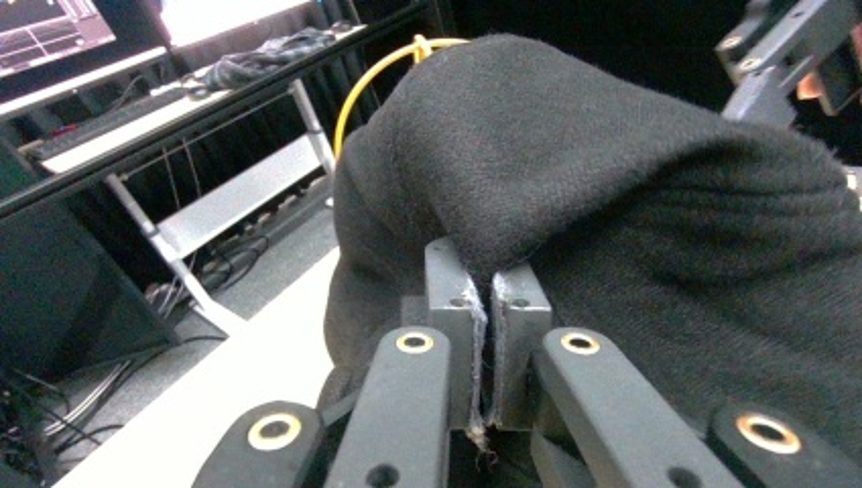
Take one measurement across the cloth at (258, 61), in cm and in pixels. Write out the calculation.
Real span ≈ 38.4 cm
Edge pixels: (202, 81), (332, 36)
Span in pixels = √((332 − 202)² + (81 − 36)²) = 138 px
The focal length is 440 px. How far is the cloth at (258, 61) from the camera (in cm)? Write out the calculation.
Distance = focal length × real span ÷ span in pixels = 440 × 38.4 ÷ 138 = 122.4 cm
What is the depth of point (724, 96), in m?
1.22
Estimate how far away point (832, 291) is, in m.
0.09
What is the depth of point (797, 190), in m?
0.09
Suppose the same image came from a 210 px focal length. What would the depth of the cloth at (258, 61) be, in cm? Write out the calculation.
Distance = focal length × real span ÷ span in pixels = 210 × 38.4 ÷ 138 = 58.4 cm
